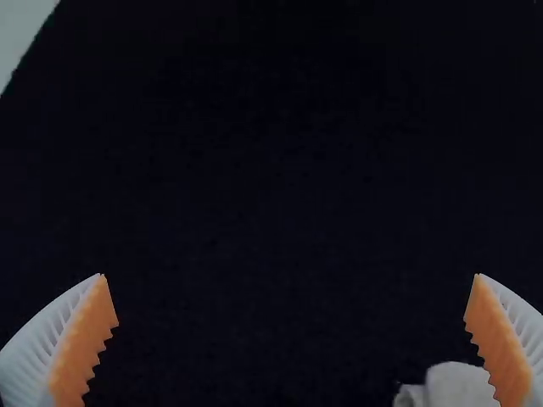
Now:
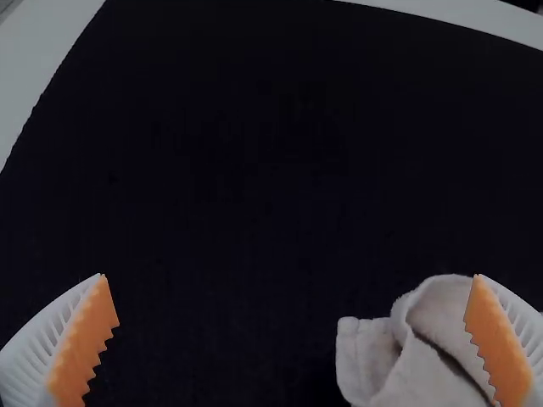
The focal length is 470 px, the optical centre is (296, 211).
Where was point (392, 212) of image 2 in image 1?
[446, 220]
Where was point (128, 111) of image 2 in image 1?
[126, 76]
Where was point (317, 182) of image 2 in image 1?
[357, 177]
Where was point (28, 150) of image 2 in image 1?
[6, 126]
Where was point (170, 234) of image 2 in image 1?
[167, 244]
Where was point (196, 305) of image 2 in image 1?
[196, 343]
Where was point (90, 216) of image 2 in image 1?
[70, 216]
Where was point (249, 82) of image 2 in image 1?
[277, 41]
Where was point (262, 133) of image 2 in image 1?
[290, 108]
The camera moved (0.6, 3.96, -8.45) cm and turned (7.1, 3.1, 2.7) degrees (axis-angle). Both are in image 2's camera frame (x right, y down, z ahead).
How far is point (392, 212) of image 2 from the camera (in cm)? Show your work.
Match in image 1: (446, 220)
Lens distortion: too large to triangulate
Estimated depth ~ 39.6 cm
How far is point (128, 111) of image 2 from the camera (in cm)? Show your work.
Match in image 1: (126, 76)
Lens distortion: too large to triangulate
Estimated depth ~ 43.5 cm
